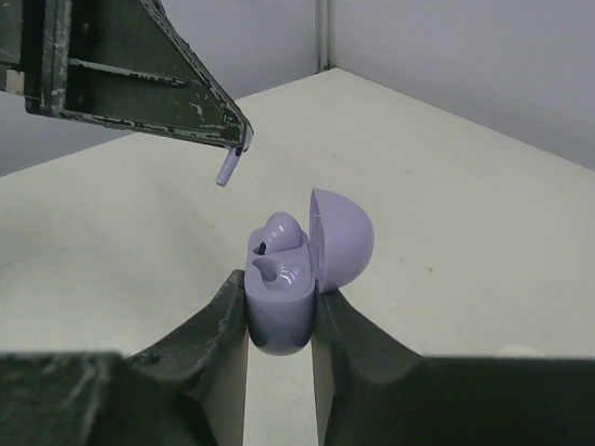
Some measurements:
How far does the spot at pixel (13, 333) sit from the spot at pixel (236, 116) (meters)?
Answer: Best guess: 0.322 meters.
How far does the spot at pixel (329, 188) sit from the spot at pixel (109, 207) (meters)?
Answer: Best guess: 0.272 meters.
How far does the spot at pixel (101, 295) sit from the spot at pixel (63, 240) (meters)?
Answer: Best guess: 0.112 meters.
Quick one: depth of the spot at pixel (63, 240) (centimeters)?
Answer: Maybe 46.6 centimeters.
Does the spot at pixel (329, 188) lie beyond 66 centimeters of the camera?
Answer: no
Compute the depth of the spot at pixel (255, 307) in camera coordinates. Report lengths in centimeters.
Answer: I'd say 11.5 centimeters.
